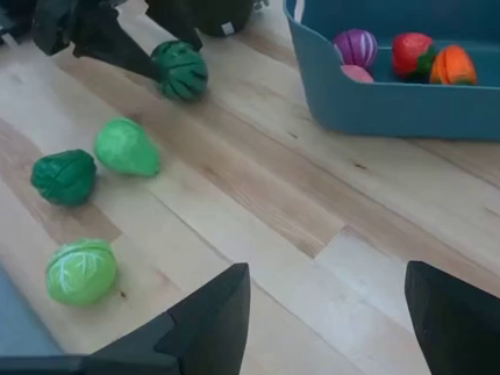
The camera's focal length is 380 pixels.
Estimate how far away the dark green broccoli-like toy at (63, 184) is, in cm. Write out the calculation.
True size: about 4.7 cm
Edge pixels: (63, 152), (63, 204)
Size in pixels = 204 - 152 = 52 px
Distance = focal length * true size / size in pixels = 380 * 4.7 / 52 = 34.3 cm
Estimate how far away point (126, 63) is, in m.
0.361
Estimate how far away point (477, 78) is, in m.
0.409
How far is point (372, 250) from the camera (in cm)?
30.6
